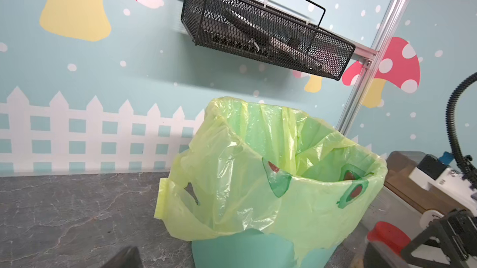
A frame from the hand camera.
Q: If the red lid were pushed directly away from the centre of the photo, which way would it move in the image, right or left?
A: Right.
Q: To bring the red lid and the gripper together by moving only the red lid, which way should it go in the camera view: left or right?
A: Left.
